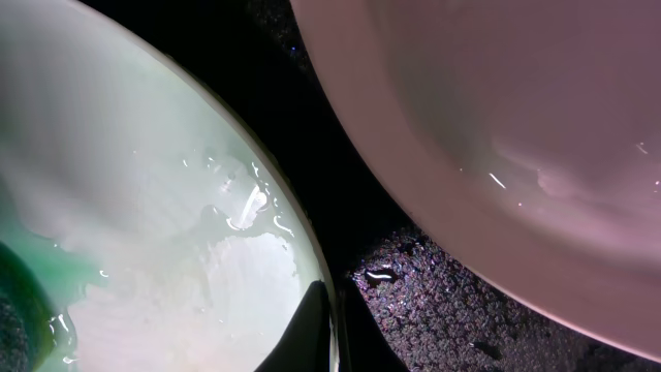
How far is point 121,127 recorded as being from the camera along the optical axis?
9.6 centimetres

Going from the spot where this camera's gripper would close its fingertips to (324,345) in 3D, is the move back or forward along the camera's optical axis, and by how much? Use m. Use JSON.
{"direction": "back", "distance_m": 0.028}

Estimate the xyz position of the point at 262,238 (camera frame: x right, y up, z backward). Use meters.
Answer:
(-0.019, -0.016, -0.101)

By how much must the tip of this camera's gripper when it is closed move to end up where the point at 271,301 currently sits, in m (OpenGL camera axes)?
(-0.018, -0.003, -0.013)

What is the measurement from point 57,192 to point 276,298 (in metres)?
0.080

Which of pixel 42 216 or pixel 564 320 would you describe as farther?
pixel 42 216

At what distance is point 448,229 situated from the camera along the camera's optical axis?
0.085m

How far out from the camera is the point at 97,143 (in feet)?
0.327

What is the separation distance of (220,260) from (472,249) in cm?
7.5

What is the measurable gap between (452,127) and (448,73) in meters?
0.013

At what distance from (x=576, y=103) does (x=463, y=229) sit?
0.126 ft

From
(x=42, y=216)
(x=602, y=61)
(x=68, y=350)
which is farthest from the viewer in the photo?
(x=68, y=350)

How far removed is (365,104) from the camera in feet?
0.260

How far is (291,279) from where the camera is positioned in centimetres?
10.3

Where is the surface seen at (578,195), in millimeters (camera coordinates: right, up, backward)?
(63, -3, -83)

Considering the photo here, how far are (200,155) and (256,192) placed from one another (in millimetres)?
19

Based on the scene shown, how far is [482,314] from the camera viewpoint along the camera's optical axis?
0.105 meters

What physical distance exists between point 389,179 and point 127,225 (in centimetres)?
8.7

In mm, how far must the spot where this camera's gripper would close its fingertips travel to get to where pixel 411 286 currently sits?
29

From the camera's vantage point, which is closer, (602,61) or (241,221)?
(602,61)

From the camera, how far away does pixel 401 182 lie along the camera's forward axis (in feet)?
0.273

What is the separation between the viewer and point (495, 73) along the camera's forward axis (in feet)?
0.249

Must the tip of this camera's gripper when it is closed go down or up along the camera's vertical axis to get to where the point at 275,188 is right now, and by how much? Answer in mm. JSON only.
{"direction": "up", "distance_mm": 34}

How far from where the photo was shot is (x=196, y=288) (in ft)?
0.374

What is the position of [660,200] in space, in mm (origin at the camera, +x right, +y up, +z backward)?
(79, -4, -78)

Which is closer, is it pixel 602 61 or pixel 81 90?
pixel 602 61

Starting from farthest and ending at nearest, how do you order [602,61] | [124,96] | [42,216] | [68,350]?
[68,350] → [42,216] → [124,96] → [602,61]
